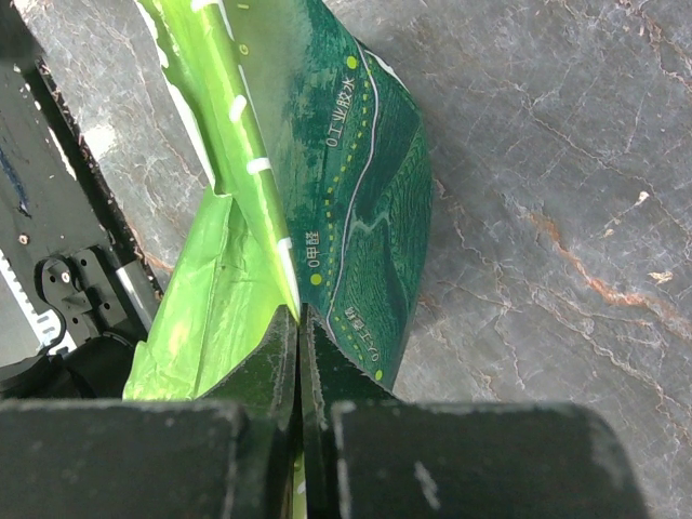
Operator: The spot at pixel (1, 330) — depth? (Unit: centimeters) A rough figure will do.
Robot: 42
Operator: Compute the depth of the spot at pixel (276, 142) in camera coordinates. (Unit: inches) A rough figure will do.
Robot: 6
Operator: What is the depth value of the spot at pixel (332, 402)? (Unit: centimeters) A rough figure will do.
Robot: 8
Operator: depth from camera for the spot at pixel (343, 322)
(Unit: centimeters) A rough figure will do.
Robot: 17
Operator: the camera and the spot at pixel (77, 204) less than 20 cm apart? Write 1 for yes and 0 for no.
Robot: 0
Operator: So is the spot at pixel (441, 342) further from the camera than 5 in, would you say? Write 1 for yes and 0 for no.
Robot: 1
